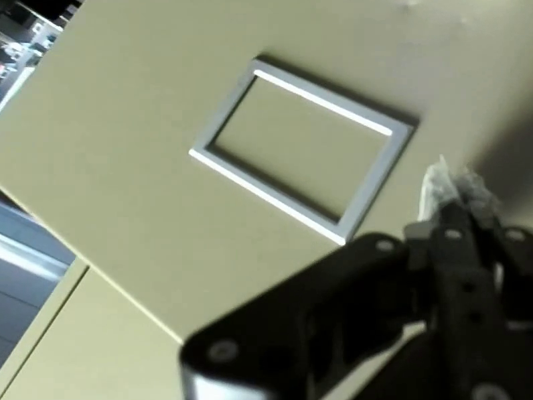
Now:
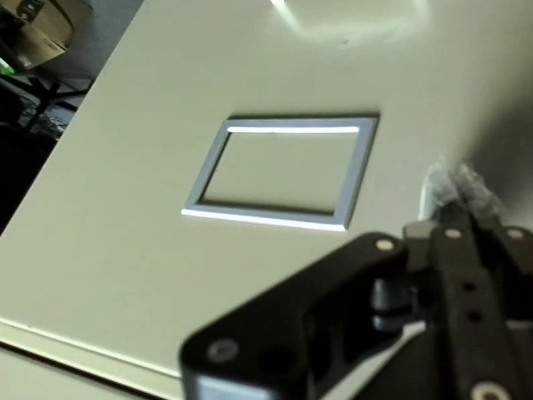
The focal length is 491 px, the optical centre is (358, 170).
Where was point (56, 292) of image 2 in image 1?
[186, 230]
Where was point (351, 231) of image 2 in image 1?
hidden
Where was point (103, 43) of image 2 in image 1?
out of view
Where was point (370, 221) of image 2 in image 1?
hidden
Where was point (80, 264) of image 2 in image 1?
[205, 216]
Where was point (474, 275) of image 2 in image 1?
on the gripper
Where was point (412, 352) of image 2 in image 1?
on the gripper
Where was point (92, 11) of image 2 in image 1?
out of view
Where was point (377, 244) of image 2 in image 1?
on the gripper
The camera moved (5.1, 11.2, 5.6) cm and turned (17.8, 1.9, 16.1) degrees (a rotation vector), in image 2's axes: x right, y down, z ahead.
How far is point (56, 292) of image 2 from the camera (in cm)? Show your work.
Match in image 1: (186, 230)
Lens distortion: small
Without the rotation = (186, 230) rotated by (-17.8, -1.9, -16.1) degrees = (197, 452)
Disparity in y = 452 - 292 = 160 px
Pixels from centre = 452 - 170 = 282 px
Depth = (focal length × move down - pixels from centre × move ahead) / disparity = (491 × 11.2 - 282 × 5.6) / 160 = (5499.2 - 1579.2) / 160 = 3920 / 160 = 24.5 cm
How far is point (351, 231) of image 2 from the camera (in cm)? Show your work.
Match in image 1: hidden, so can't triangulate
Depth ≈ 19.3 cm
